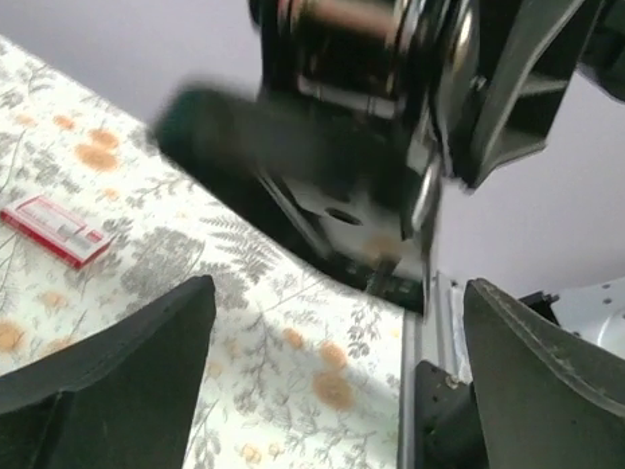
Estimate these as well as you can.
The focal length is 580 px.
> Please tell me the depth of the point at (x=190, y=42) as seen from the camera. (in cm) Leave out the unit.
66.8
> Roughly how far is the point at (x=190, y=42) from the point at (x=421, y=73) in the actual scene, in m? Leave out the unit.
0.610
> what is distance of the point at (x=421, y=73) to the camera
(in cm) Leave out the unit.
11.2
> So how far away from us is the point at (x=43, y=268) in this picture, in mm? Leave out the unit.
414
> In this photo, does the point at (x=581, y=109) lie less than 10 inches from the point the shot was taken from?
No
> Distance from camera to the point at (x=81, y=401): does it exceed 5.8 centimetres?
Yes
